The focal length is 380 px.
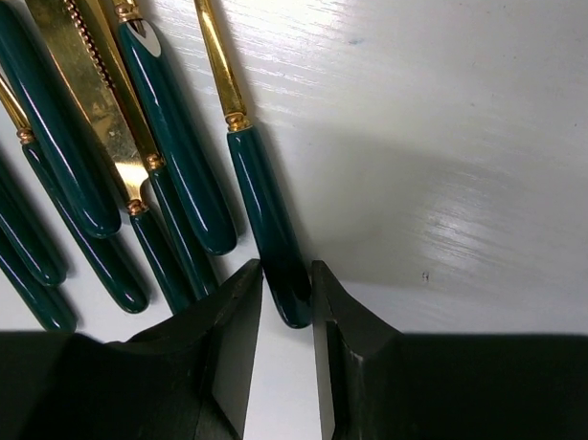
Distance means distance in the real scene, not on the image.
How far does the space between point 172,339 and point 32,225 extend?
0.419ft

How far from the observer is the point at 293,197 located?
5.33 inches

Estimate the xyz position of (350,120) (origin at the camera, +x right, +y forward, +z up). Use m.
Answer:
(0.018, 0.118, 0.031)

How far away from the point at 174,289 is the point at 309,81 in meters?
0.10

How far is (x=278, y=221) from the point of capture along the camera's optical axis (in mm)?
133

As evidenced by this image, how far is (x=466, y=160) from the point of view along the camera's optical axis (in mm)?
117

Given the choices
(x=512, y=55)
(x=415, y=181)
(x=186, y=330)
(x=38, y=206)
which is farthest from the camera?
(x=38, y=206)

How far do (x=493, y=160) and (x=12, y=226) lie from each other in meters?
0.19

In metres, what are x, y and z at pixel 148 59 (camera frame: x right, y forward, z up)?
(-0.044, 0.114, 0.049)

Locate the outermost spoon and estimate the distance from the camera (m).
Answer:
[261,204], 0.130 m

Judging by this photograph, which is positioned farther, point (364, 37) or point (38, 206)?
point (38, 206)

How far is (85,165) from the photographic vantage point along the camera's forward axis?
0.14 meters

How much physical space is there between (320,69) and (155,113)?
0.05 metres

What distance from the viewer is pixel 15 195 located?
15.7 centimetres

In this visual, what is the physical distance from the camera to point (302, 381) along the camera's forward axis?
183 mm

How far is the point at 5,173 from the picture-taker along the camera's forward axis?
0.15 m

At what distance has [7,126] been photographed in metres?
0.15

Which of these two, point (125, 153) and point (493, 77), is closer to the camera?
point (493, 77)
